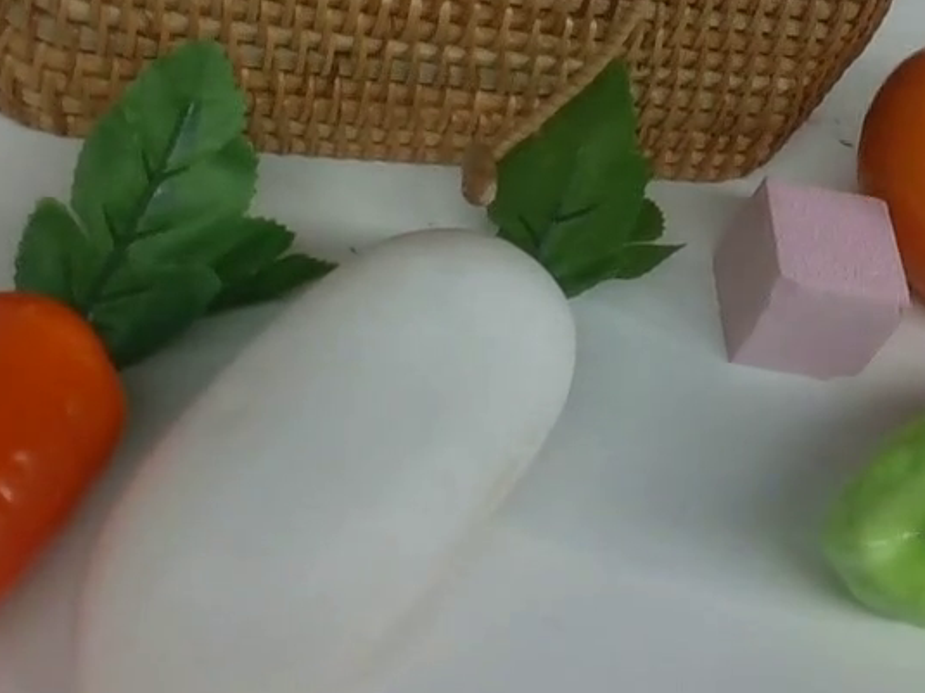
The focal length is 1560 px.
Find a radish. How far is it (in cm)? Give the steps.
Position in the image: (320, 486)
Opposite edges: (197, 398), (435, 585)
Apparent size = √((435 - 197)² + (585 - 398)²) = 303 px
Actual size ≈ 5.5 cm
Depth = focal length × actual size / apparent size = 1560 × 5.5 / 303 = 28.3 cm
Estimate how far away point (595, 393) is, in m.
0.37
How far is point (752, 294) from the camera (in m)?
0.38
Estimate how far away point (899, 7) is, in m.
0.52
